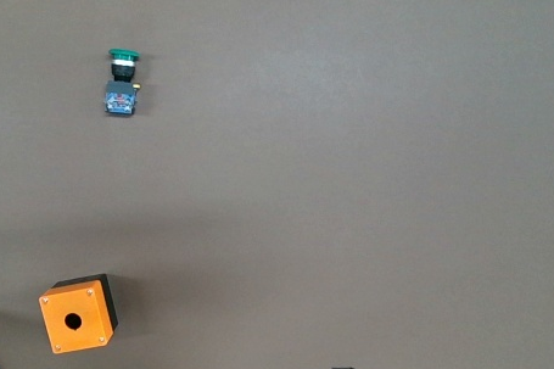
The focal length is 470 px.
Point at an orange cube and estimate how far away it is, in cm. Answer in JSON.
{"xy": [79, 314], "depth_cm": 59.2}
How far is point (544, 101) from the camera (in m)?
0.599
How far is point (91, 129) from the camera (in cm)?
61.6
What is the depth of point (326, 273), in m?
0.641
